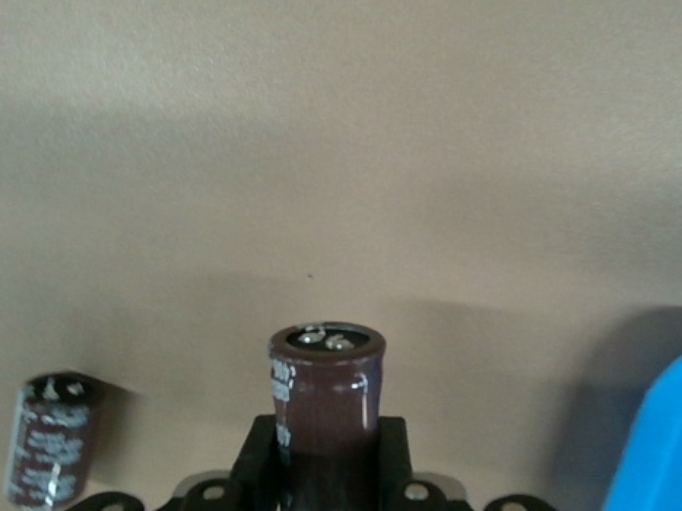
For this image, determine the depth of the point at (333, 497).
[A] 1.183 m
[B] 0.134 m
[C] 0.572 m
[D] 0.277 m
B
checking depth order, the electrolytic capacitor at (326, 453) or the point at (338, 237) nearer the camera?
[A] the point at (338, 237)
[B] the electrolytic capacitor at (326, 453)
B
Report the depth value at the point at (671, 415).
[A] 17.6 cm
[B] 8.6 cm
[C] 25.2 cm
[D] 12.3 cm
A
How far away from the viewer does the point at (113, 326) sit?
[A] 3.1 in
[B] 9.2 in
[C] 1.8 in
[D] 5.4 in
B
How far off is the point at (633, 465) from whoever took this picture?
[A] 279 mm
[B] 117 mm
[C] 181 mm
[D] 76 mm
C
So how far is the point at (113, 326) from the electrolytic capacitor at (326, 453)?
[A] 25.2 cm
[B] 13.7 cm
B
